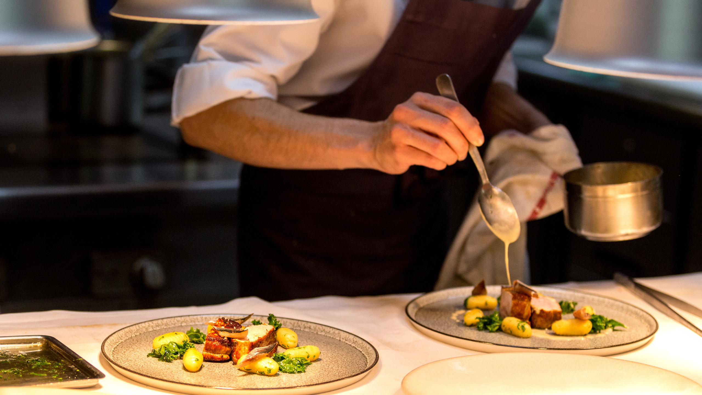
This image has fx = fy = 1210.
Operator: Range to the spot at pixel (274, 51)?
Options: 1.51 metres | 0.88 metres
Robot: 1.51 metres
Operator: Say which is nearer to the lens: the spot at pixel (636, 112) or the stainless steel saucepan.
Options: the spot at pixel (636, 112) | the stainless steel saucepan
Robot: the stainless steel saucepan
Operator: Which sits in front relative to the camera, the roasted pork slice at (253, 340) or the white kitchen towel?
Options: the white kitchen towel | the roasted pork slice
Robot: the roasted pork slice
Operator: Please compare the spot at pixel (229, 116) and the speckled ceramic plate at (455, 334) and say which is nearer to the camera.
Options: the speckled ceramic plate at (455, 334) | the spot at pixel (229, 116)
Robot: the speckled ceramic plate at (455, 334)
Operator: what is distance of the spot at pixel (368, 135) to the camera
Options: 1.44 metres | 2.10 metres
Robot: 1.44 metres
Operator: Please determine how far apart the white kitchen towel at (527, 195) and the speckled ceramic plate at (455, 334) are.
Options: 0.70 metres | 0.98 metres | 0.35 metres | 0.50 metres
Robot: 0.35 metres
